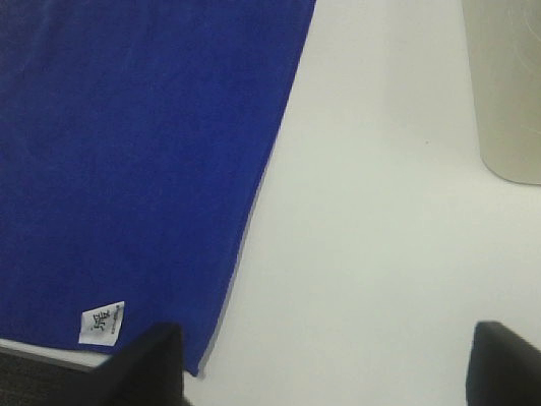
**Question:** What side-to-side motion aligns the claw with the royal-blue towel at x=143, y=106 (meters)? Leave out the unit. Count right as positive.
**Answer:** -0.155

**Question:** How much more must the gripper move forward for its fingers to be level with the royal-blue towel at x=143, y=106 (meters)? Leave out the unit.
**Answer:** 0.370

